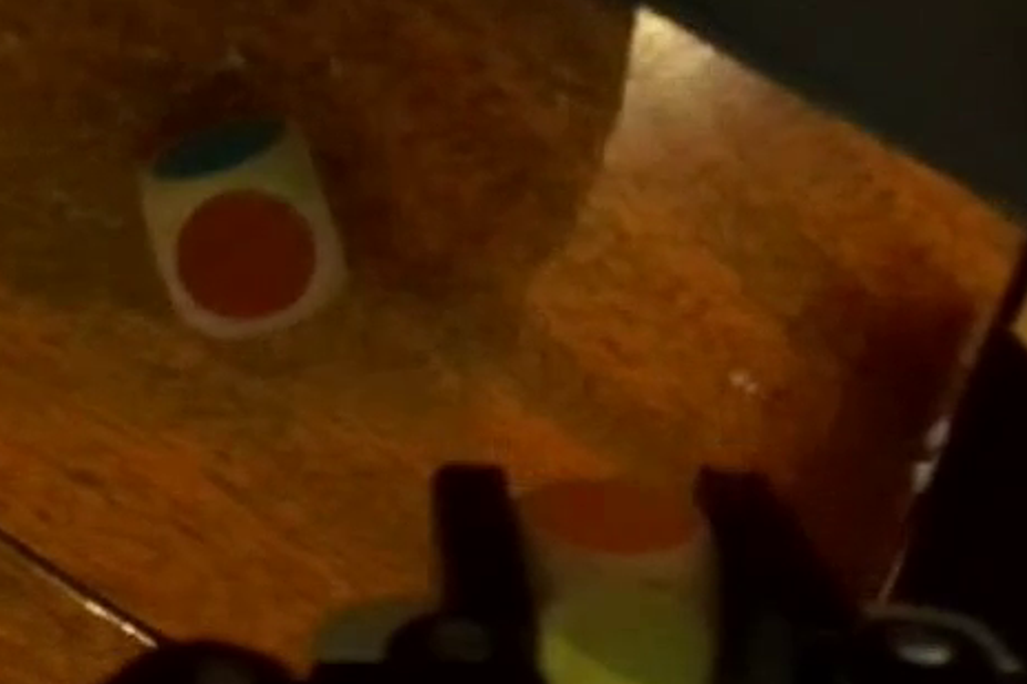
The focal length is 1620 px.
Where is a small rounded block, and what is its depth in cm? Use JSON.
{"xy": [231, 191], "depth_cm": 17.2}
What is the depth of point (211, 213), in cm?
17.3
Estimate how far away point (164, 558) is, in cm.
21.8
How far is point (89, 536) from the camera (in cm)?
21.5
